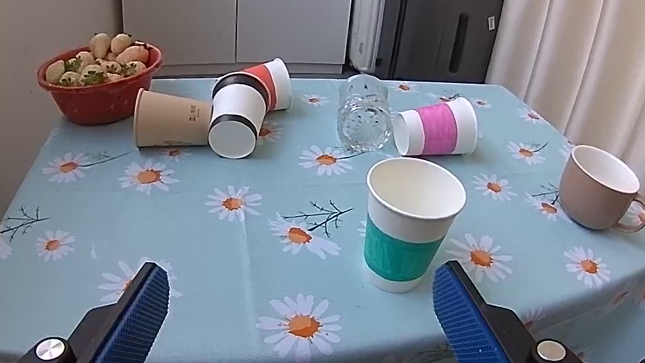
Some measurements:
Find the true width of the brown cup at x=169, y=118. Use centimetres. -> approximately 6.0 centimetres
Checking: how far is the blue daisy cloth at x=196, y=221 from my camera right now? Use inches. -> approximately 14.7 inches
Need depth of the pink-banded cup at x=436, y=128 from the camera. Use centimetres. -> approximately 47.0 centimetres
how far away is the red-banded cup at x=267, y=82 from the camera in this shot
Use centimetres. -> approximately 53.0 centimetres
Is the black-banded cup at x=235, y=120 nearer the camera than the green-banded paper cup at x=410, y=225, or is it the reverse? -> the green-banded paper cup
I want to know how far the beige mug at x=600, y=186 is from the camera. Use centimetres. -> approximately 35.7 centimetres
